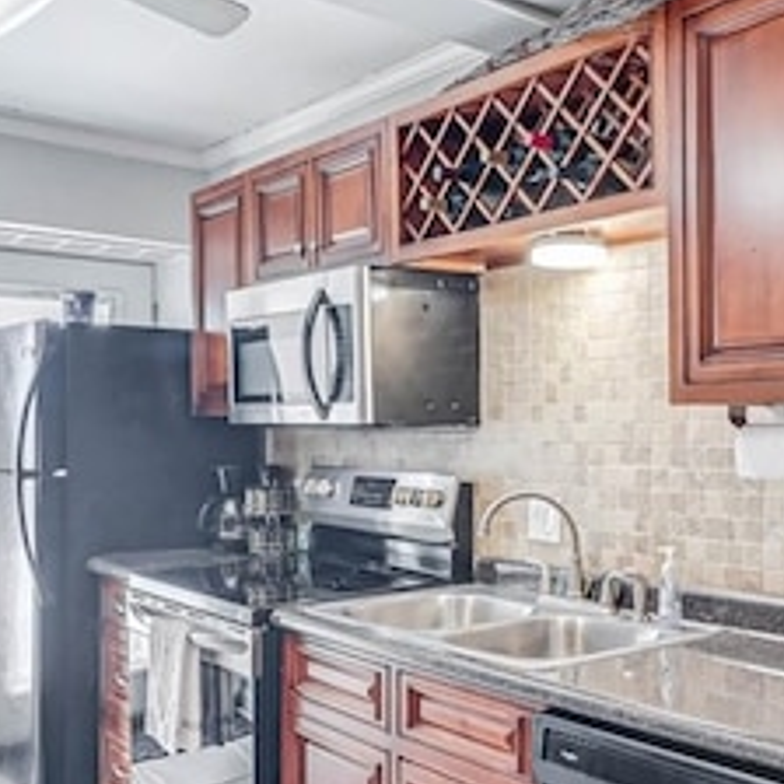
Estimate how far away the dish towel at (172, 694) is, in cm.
296.9
